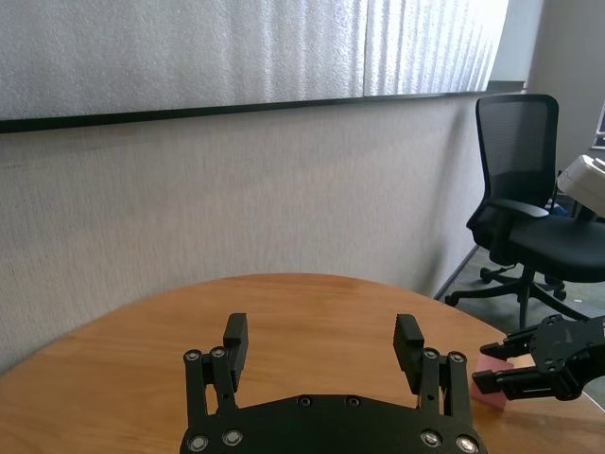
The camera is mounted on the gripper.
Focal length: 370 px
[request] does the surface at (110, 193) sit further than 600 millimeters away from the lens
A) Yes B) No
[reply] B
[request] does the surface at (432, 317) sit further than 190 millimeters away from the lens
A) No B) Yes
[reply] B
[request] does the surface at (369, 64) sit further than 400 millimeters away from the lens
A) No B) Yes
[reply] B
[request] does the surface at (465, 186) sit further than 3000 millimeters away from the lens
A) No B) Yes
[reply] A
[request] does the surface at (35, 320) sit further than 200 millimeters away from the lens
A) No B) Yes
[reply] B
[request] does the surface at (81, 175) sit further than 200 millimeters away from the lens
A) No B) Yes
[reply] B
